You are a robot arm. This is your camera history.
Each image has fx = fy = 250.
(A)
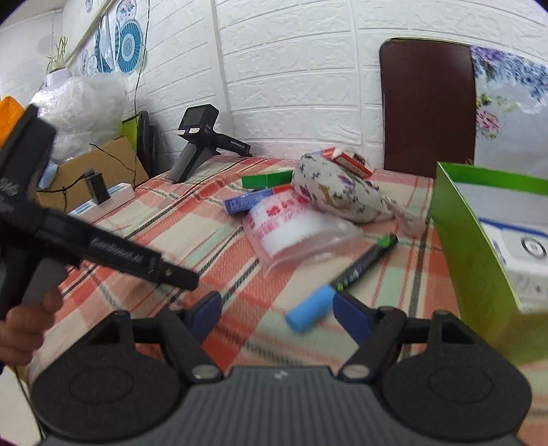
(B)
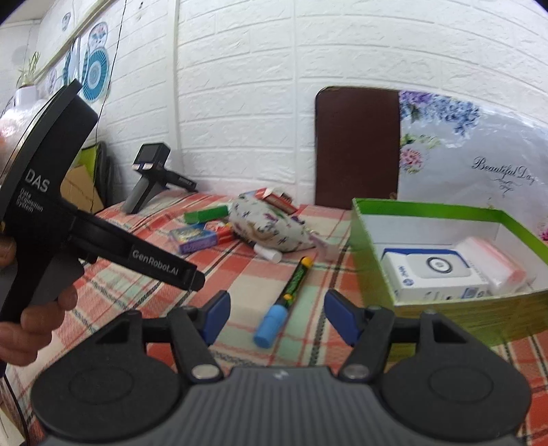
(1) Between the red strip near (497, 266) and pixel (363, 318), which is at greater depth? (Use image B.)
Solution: The red strip near (497, 266) is the more distant one.
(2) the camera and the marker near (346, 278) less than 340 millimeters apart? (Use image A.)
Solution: Yep.
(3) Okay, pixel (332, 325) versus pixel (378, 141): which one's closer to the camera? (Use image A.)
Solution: Looks like pixel (332, 325).
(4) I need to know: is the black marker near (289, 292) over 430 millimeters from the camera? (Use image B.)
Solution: Nope.
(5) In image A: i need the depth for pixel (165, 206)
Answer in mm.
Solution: It's 415 millimeters away.
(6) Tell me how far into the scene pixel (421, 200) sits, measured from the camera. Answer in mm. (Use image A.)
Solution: Around 316 millimeters.
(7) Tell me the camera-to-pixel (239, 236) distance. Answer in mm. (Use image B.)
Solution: Maybe 389 millimeters.
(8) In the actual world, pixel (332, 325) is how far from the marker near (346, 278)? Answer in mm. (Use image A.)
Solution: 41 millimeters
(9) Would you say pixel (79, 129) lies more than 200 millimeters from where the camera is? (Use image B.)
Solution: Nope.
